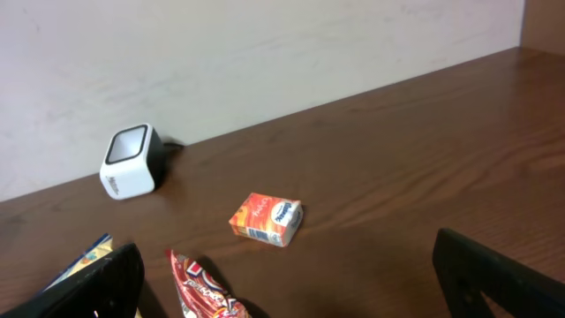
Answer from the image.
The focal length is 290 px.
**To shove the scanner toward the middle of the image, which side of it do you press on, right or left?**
left

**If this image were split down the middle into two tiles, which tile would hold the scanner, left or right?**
left

